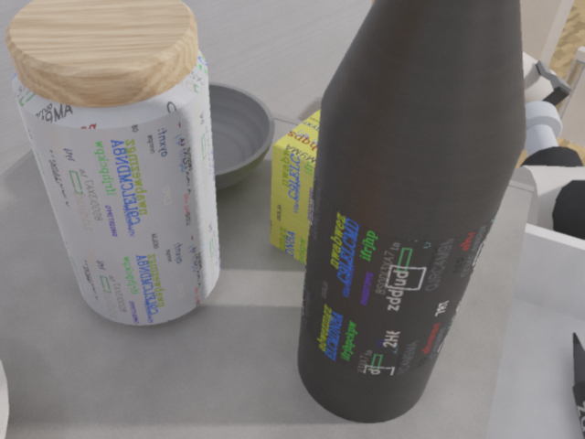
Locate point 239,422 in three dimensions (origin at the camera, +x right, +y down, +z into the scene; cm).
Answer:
(-2.3, 8.5, 25.2)

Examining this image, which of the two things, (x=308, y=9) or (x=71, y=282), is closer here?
(x=71, y=282)

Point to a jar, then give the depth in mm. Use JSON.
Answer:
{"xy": [122, 148], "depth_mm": 203}

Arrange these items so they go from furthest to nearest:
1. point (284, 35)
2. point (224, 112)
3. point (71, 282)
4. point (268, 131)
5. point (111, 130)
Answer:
point (284, 35) > point (224, 112) > point (268, 131) > point (71, 282) > point (111, 130)

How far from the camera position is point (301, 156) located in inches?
10.54

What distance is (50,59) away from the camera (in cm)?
18.7

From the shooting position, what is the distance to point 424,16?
0.457 feet

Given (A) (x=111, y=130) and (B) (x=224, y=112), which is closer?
(A) (x=111, y=130)

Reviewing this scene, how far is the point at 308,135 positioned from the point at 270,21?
646 millimetres

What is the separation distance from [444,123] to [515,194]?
232 mm

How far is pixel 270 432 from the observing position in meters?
0.25

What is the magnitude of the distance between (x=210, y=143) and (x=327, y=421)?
0.13 metres

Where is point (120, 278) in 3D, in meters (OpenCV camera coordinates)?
(-0.072, 0.025, 0.251)

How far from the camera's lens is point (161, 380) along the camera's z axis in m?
0.26

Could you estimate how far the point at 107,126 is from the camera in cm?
19.6

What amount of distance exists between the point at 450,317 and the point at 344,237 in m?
0.06

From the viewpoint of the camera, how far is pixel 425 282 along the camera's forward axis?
18.5cm

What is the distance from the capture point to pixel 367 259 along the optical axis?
0.597ft
